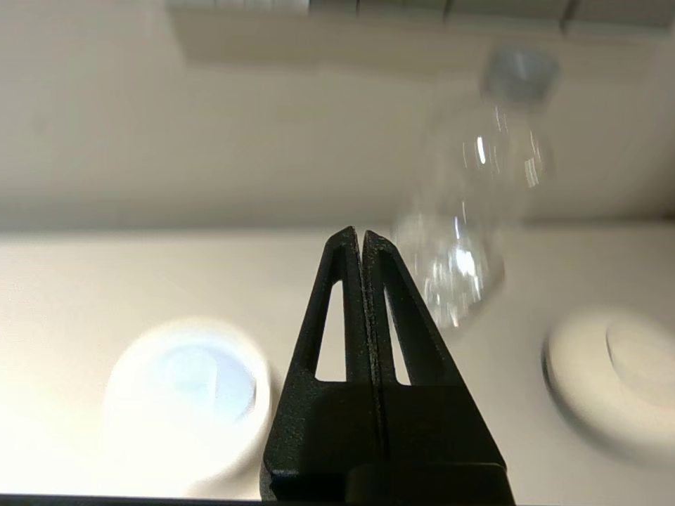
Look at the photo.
distance from camera to point [563, 445]?
Answer: Approximately 0.295 m.
Say the depth of point [211, 54].
Answer: Approximately 0.296 m.
Point [152, 160] and point [564, 142]: which is further from the camera?
Answer: Point [564, 142].
is point [335, 214] nearer to camera compared to point [261, 135]
(Y/N)
Answer: N.
Is point [635, 224] nearer than 0.3 m to the camera or not? (Y/N)
Answer: N.
I'd like to know the distance between point [211, 54] and point [152, 160].
Answer: Approximately 0.096 m.
So how far is point [635, 224] from point [335, 214]?
Answer: Approximately 0.309 m.
Give an estimate of the distance between point [563, 445] and point [564, 142].
Answer: Approximately 0.246 m.
